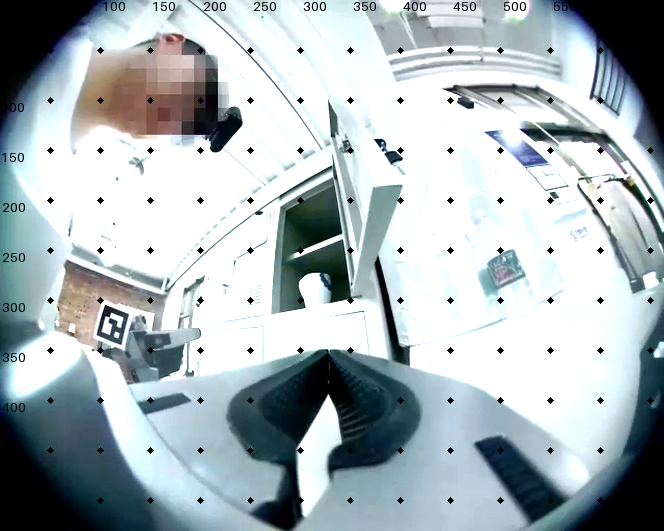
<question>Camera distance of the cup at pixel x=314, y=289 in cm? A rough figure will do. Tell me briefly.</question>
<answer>Approximately 38 centimetres.</answer>
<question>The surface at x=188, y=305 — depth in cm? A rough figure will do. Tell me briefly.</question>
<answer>Somewhere near 266 centimetres.</answer>
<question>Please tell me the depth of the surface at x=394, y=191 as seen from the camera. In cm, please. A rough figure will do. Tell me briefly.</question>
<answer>Approximately 9 centimetres.</answer>
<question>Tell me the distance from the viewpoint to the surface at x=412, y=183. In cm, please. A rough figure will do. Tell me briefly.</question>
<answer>Estimated at 41 centimetres.</answer>
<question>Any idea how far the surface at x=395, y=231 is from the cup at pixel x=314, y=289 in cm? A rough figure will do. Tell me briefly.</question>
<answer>Close to 26 centimetres.</answer>
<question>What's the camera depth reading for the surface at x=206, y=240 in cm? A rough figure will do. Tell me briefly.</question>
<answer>About 195 centimetres.</answer>
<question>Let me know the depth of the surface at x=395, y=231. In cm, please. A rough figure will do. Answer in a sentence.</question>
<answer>It's about 38 centimetres away.</answer>
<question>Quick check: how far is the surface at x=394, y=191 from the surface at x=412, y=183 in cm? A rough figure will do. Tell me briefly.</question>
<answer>approx 43 centimetres</answer>
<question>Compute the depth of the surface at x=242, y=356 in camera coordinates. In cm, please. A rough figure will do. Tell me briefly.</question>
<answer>Approximately 41 centimetres.</answer>
